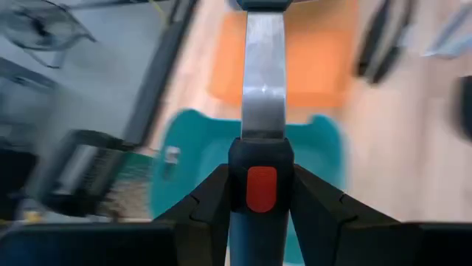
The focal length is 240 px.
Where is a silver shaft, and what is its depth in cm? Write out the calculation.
Location: (264, 83)
Edge pixels: (244, 74), (285, 76)
Apparent size = √((285 - 244)² + (76 - 74)²) = 41 px
True size ≈ 1.7 cm
Depth = focal length × true size / apparent size = 240 × 1.7 / 41 = 10.0 cm
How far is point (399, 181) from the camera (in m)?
0.36
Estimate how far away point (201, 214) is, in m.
0.06
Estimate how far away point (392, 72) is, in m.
0.41
